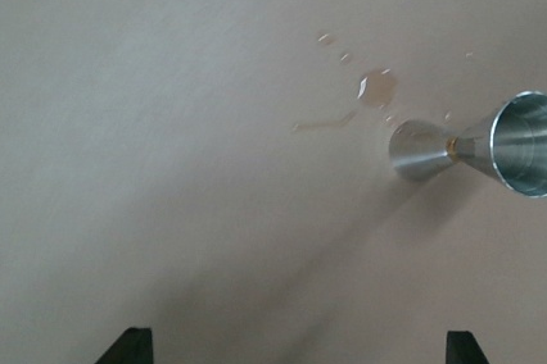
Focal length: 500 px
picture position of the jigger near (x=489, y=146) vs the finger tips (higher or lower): higher
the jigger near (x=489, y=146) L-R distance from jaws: right 3.1 inches
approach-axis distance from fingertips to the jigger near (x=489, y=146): 2.4 inches
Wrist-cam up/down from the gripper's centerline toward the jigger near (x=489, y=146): up
